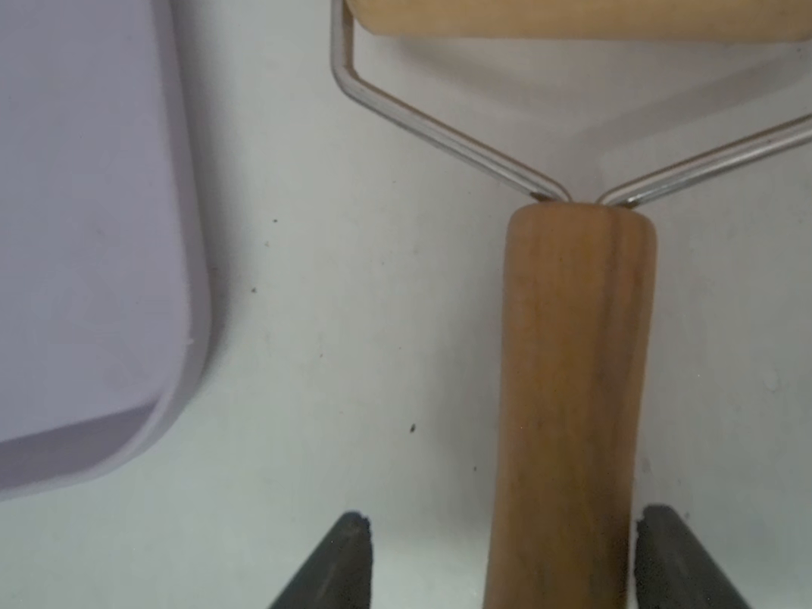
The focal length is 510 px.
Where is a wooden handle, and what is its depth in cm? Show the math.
Pixel: (579, 502)
Opposite edges: (499, 435), (634, 444)
Size in the image = sqrt((634 - 499)**2 + (444 - 435)**2) = 135 px
Actual size ~ 2.3 cm
Depth = focal length * actual size / size in the image = 510 * 2.3 / 135 = 8.7 cm
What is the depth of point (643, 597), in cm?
8.9
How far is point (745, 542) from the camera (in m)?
0.11
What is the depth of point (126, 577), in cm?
13.6
